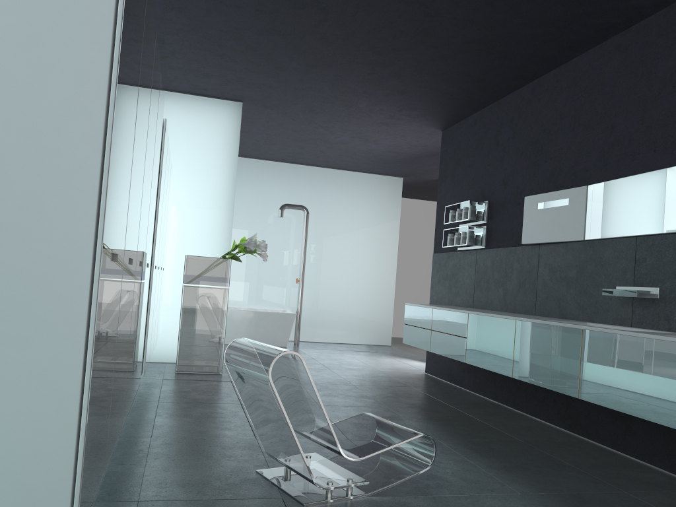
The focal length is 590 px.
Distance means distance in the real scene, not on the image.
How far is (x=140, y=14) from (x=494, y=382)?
5.95 metres

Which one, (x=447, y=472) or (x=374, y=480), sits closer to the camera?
(x=374, y=480)

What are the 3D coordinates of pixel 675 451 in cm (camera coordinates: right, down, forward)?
(258, 141, 447)

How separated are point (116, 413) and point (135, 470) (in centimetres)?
109

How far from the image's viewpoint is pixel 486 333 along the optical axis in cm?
590

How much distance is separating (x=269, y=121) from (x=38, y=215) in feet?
25.7

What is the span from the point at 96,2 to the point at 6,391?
48.9 inches

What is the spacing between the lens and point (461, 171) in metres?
8.43

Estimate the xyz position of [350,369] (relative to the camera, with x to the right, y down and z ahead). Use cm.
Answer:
(20, 156, 888)

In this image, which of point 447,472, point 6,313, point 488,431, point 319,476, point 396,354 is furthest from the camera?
point 396,354

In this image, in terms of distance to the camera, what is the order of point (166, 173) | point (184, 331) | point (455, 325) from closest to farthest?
point (166, 173) → point (455, 325) → point (184, 331)

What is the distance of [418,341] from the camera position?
296 inches

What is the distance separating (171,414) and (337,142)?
6484 mm

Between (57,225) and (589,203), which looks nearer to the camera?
(57,225)

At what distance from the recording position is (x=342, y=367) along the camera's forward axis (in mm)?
9022

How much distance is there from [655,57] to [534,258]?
230 cm

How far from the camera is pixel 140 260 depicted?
344 cm

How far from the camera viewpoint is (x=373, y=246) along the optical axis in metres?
12.9

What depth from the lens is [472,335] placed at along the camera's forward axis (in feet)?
20.3

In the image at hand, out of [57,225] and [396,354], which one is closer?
[57,225]

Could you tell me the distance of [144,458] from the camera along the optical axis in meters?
3.91

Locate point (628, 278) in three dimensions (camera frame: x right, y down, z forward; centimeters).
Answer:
(251, 11, 506)

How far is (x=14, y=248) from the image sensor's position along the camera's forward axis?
1.79m
